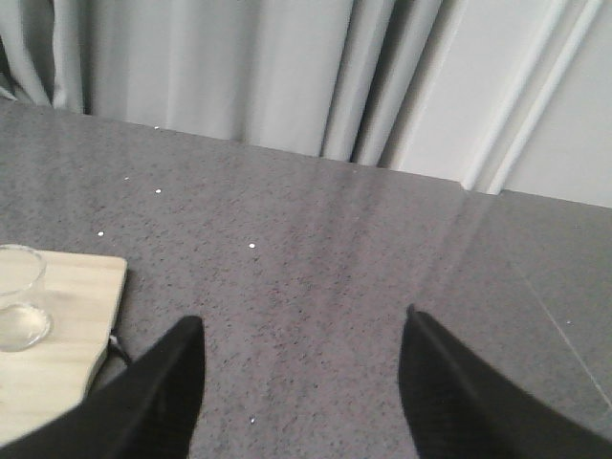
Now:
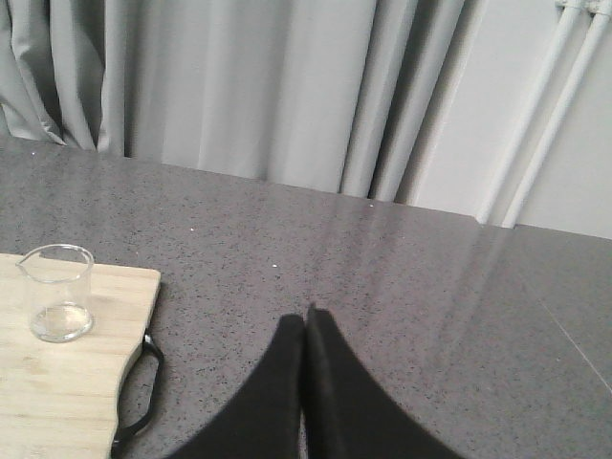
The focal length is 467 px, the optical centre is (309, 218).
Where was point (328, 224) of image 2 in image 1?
[309, 194]
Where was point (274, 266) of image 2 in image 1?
[252, 246]
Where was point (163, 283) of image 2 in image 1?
[130, 270]
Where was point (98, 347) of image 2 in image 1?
[56, 356]
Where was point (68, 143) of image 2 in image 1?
[19, 98]
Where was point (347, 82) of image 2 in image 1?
[332, 36]
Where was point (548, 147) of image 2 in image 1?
[541, 113]
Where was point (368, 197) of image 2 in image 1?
[351, 160]
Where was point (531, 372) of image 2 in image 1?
[514, 360]
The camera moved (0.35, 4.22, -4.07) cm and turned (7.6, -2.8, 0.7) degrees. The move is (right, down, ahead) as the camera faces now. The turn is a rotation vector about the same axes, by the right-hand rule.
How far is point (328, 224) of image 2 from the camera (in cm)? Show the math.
In image 1: (309, 194)
Lens distortion: small
With the camera's turn undone = (309, 194) rotated by (-7.6, 2.8, -0.7) degrees = (332, 256)
Parallax in y = 256 - 224 = 32 px
Pixels from centre = 256 - 218 = 38 px
Depth = (focal length * move down - pixels from centre * move ahead) / parallax = (467 * 4.22 - 38 * (-4.07)) / 32 = (1970.74 - (-154.66)) / 32 = 2125.4 / 32 = 66.4 cm
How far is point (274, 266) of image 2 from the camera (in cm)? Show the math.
In image 1: (252, 246)
Lens distortion: small
With the camera's turn undone = (252, 246) rotated by (-7.6, 2.8, -0.7) degrees = (275, 309)
Parallax in y = 309 - 266 = 43 px
Pixels from centre = 309 - 218 = 91 px
Depth = (focal length * move down - pixels from centre * move ahead) / parallax = (467 * 4.22 - 91 * (-4.07)) / 43 = (1970.74 - (-370.37)) / 43 = 2341.11 / 43 = 54.4 cm
